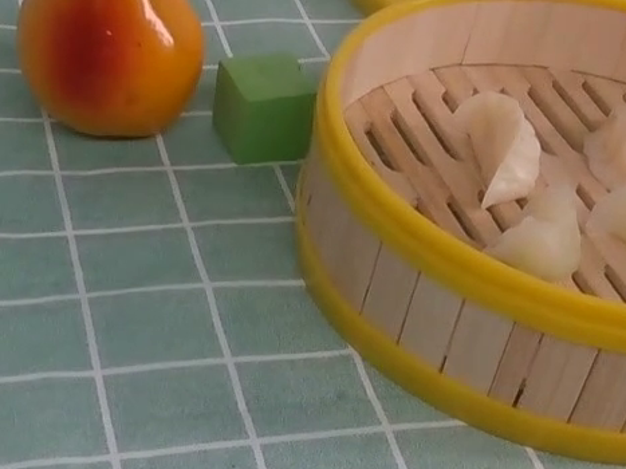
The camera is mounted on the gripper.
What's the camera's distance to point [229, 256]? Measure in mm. 489 mm
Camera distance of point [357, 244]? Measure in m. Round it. 0.44 m
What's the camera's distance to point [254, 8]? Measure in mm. 649 mm
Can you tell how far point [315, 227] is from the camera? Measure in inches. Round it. 18 in
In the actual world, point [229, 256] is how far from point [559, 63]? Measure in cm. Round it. 19 cm
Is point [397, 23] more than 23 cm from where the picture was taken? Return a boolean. true
